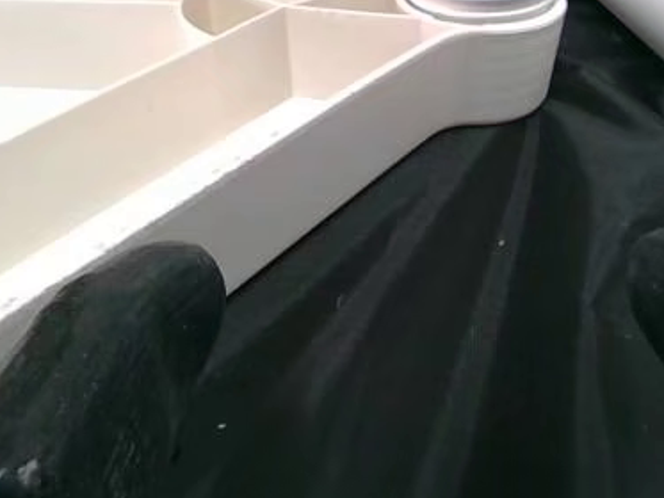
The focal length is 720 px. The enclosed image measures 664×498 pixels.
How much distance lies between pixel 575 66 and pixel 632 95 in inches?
0.83

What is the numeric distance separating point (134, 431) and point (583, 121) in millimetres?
169

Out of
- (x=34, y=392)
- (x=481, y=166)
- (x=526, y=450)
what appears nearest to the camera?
(x=34, y=392)

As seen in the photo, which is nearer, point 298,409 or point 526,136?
point 298,409

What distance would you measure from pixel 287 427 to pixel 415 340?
0.101ft

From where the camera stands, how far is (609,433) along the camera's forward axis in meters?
0.12

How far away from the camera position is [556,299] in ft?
0.49

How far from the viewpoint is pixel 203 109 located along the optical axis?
185 millimetres

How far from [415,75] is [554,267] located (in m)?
0.06

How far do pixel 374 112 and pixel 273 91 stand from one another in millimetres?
53

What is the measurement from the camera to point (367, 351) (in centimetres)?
14.2

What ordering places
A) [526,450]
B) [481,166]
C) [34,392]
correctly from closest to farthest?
[34,392] → [526,450] → [481,166]

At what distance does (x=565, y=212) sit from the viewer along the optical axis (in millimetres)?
172

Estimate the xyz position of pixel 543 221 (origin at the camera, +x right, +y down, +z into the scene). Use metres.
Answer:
(0.051, -0.007, 0.169)

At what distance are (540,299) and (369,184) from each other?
0.168 ft

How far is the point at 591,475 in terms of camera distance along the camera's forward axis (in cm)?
11.7

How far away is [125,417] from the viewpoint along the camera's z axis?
69 mm

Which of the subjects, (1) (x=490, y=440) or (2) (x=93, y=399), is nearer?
(2) (x=93, y=399)

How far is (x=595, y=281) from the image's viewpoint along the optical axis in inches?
5.99

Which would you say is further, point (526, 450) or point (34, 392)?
point (526, 450)

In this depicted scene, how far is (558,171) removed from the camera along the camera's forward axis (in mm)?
185

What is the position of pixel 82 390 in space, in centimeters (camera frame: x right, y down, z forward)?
(-2.2, 1.2, 6.5)

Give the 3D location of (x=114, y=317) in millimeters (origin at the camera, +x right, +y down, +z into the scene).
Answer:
(-22, 7, 75)
